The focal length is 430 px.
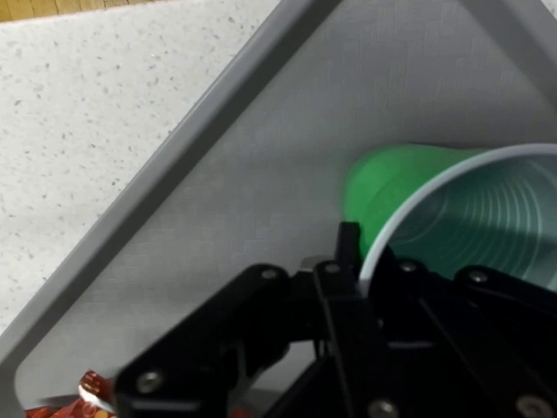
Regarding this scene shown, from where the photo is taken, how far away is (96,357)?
288 millimetres

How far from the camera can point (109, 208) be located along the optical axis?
25.3cm

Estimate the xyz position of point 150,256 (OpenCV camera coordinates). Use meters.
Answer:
(-0.079, 0.030, 0.263)

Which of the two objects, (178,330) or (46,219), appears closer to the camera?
(178,330)

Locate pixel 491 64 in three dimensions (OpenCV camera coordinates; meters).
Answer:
(0.111, -0.075, 0.222)

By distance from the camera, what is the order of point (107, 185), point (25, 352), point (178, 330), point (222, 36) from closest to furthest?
point (178, 330) < point (222, 36) < point (107, 185) < point (25, 352)

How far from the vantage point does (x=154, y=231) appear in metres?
0.258

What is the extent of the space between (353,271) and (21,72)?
0.694 ft

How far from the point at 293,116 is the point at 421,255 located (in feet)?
0.336

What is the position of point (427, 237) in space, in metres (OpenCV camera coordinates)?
(0.081, 0.016, 0.233)

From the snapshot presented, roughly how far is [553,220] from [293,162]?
0.128 metres

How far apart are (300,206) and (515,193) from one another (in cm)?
11.1

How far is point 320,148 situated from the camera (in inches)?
9.40

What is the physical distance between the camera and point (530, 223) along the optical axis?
0.605 ft

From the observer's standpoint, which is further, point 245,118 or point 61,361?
point 61,361

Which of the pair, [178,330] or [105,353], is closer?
[178,330]

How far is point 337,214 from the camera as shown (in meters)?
0.251

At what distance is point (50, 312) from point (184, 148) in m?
0.142

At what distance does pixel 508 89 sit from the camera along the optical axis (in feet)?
0.740

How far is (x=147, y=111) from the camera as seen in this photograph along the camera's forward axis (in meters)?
0.236

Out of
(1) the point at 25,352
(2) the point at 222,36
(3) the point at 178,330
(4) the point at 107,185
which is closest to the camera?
(3) the point at 178,330

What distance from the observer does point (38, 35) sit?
22.3cm

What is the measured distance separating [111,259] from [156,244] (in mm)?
31
